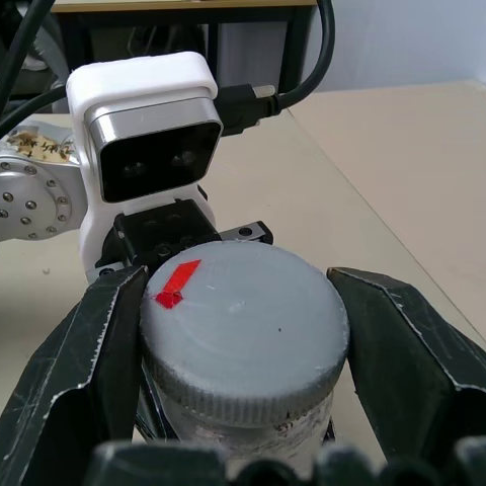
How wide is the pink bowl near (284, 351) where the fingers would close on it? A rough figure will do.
I don't see the pink bowl anywhere in the frame.
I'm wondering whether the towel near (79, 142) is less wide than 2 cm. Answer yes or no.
I'd need a view that shows the towel, and this one doesn't.
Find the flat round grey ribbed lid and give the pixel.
(243, 324)
